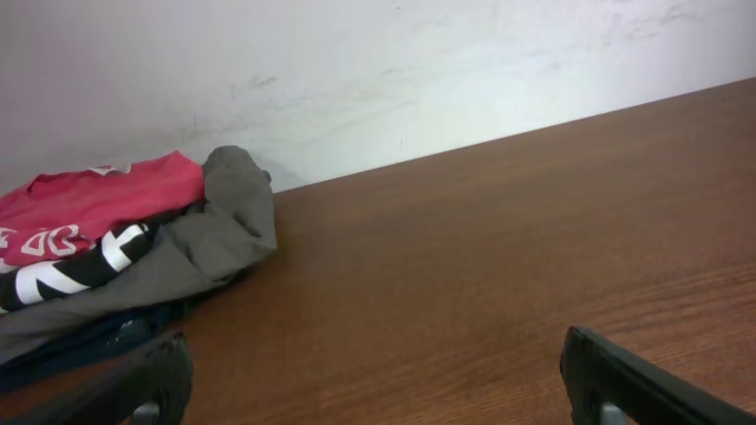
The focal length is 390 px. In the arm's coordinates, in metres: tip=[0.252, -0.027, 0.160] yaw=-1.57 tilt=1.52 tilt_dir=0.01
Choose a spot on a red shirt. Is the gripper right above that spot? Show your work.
Red shirt: pixel (82, 207)
Spot straight below the gripper: below the image
Error right in the image ≈ -0.320 m
Error up in the image ≈ 0.274 m
Image right, in the arm's axes = (cos(yaw), sin(yaw)) = (cos(-1.57), sin(-1.57)) = (0.001, -1.000)
Image up, in the arm's axes = (-sin(yaw), cos(yaw)) = (1.000, 0.001)
Move = error right × image right + error up × image up = -0.320 × (0.001, -1.000) + 0.274 × (1.000, 0.001) = (0.274, 0.320) m
Goal = tip + move = (0.252, -0.027) + (0.274, 0.320) = (0.526, 0.293) m
Distance to move = √(0.274² + 0.320²) = 0.421 m
Lined up (within 0.02 m)? 0.421 ≥ 0.02, so no
